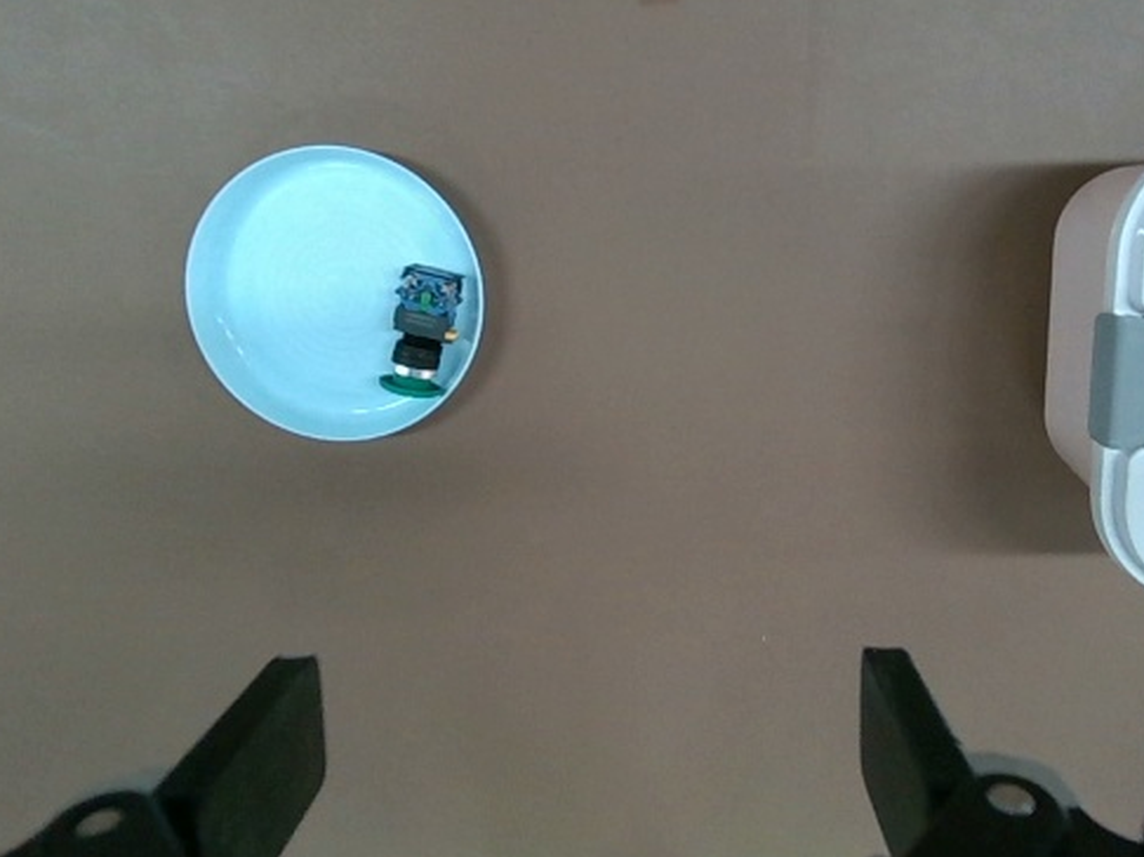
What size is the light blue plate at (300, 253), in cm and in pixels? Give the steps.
Physical span ≈ 18.2 cm
Opposite edges: (187, 293), (483, 293)
Span in pixels = 483 - 187 = 296 px
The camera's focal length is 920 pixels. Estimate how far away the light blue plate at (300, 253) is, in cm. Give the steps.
Distance from the camera = focal length * physical span / span in pixels = 920 * 18.2 / 296 = 56.6 cm
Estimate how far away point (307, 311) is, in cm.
57.5
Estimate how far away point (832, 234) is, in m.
0.565
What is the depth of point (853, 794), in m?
0.640
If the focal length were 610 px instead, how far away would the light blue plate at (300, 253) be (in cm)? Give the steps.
Distance from the camera = focal length * physical span / span in pixels = 610 * 18.2 / 296 = 37.5 cm
